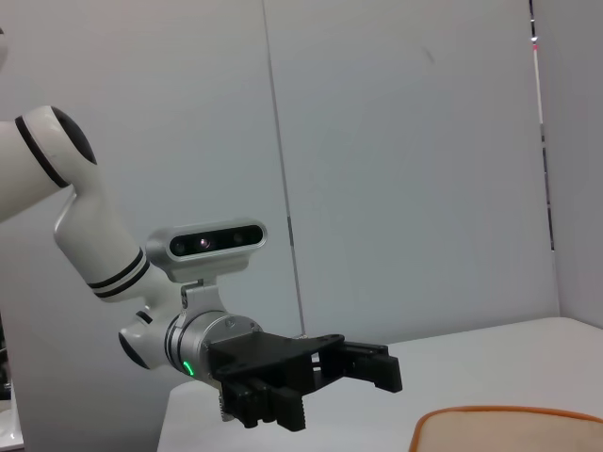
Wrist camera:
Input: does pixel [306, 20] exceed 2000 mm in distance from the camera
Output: Nope.
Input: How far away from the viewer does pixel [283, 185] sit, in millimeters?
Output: 859 mm.
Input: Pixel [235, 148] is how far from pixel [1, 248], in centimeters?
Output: 35.2 cm.
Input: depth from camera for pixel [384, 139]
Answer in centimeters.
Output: 87.3 cm.
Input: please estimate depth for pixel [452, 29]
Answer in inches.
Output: 34.2 in.
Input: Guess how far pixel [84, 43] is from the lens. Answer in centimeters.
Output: 80.6 cm.
